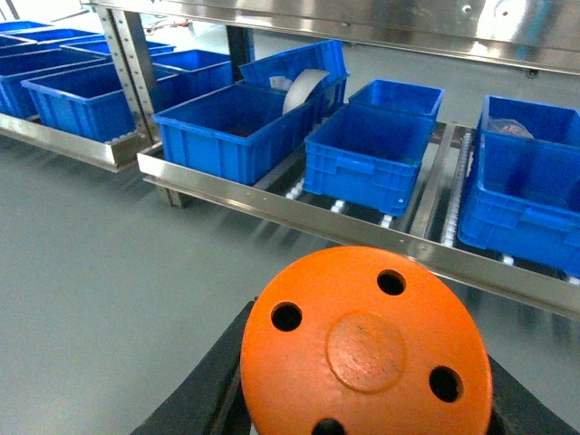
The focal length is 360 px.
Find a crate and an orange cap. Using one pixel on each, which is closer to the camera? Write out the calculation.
Crate: at (230, 145), depth ≈ 105.1 cm
Orange cap: at (359, 344), depth ≈ 6.6 cm
Comparison: 6.6 < 105.1
Answer: orange cap
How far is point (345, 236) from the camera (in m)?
1.036
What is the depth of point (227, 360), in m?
0.069
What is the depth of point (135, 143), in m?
1.387
